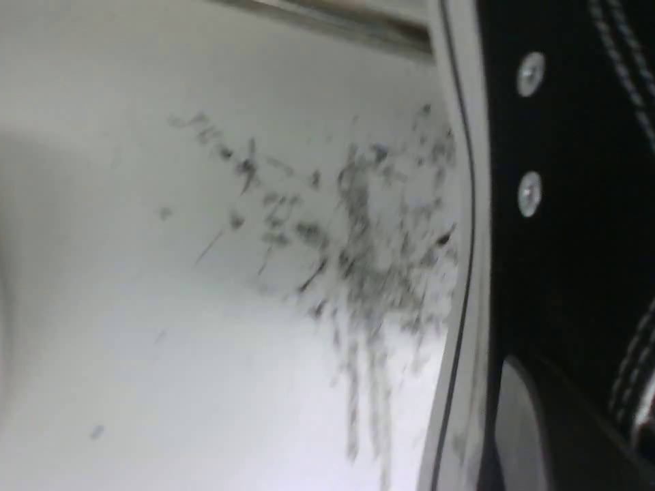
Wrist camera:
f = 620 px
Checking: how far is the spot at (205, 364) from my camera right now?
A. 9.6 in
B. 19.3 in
A
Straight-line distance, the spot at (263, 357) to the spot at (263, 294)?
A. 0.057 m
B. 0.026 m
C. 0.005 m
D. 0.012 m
B
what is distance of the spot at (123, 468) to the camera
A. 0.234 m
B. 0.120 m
A
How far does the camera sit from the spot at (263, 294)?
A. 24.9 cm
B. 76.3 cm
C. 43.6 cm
A
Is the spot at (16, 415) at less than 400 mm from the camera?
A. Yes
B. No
A
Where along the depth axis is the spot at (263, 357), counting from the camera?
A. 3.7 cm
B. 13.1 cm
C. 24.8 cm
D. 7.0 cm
C
